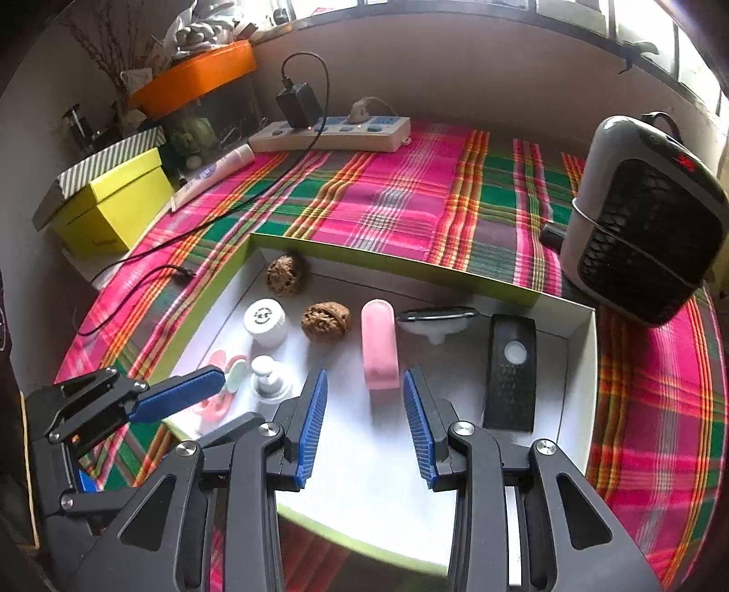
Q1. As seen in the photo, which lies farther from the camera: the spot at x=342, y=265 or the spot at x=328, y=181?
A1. the spot at x=328, y=181

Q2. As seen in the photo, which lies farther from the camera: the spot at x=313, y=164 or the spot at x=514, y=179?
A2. the spot at x=313, y=164

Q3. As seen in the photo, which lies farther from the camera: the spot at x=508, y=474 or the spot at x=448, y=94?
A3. the spot at x=448, y=94

